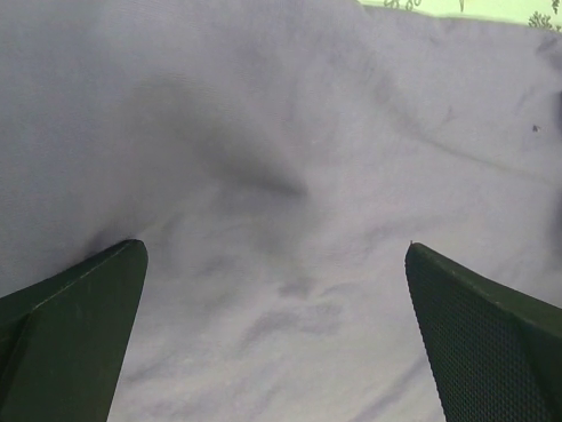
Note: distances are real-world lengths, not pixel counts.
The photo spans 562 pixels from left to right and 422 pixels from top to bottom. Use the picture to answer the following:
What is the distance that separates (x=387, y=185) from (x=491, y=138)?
5.9 centimetres

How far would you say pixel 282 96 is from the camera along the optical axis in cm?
15.6

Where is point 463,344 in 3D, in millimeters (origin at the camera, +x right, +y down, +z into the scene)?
(42, 31, 105)

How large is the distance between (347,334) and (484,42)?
0.150 meters

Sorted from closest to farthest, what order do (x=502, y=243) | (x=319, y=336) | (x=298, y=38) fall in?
(x=298, y=38)
(x=319, y=336)
(x=502, y=243)

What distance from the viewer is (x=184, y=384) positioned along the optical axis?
19.8 centimetres

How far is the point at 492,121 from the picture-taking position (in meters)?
0.207

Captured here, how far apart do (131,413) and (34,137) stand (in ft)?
0.421

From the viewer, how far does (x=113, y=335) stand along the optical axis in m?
0.124

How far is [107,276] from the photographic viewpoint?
119 mm

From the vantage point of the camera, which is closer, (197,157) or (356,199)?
(197,157)

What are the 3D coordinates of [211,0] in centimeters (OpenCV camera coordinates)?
(-2.0, -6.2, 13.0)

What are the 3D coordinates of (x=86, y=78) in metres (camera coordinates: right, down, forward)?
(-0.054, -0.036, 0.121)

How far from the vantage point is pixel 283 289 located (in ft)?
0.653

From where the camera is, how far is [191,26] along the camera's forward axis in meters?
0.130

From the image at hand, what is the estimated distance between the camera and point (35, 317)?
8.5 centimetres

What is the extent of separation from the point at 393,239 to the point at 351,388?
9.3 cm

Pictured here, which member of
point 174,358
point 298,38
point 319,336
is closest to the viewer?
point 298,38

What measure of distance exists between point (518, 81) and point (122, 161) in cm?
17.7

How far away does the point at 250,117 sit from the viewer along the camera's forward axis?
0.152 meters

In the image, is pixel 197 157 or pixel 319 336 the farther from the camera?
pixel 319 336

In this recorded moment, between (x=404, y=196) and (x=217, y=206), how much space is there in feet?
0.295

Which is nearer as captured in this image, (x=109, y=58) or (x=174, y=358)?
(x=109, y=58)
